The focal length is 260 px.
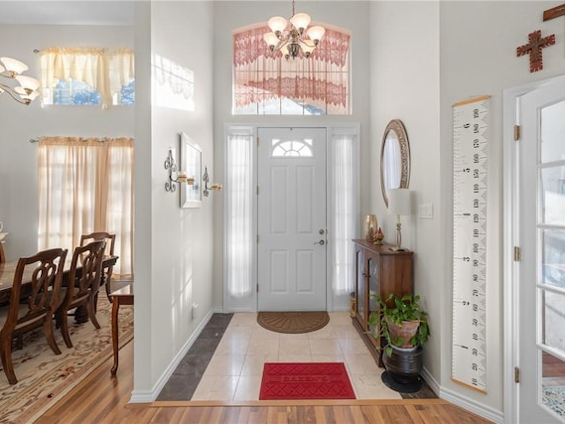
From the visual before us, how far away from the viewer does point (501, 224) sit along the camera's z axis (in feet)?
5.57

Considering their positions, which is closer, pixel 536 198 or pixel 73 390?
pixel 536 198

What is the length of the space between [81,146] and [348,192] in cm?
458

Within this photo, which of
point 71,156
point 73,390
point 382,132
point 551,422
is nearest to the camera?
point 551,422

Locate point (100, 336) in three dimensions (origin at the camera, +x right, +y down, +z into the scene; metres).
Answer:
(-1.98, 1.36, 2.94)

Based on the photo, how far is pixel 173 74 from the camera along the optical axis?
7.52 feet

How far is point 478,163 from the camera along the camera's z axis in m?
1.77

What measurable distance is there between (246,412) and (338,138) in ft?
10.4

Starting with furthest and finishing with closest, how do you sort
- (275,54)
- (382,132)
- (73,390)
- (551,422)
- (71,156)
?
1. (71,156)
2. (275,54)
3. (382,132)
4. (73,390)
5. (551,422)

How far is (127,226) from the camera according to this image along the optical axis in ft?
15.5

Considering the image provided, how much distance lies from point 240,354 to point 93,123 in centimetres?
471

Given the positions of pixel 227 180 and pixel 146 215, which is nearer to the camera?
pixel 146 215

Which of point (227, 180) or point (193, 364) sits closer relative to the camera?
point (193, 364)

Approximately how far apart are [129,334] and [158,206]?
1.83 meters

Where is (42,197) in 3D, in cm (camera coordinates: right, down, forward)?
(-415, -26, 469)

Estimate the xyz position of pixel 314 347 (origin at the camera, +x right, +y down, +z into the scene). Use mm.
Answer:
(326, 1373, 2678)

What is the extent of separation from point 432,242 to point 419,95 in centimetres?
125

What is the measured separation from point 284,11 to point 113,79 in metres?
3.33

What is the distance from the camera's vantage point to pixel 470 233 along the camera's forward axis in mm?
1814

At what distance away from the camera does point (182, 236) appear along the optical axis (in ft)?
8.24

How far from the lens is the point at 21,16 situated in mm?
4579

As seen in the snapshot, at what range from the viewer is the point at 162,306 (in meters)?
2.09

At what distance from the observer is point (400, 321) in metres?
2.02
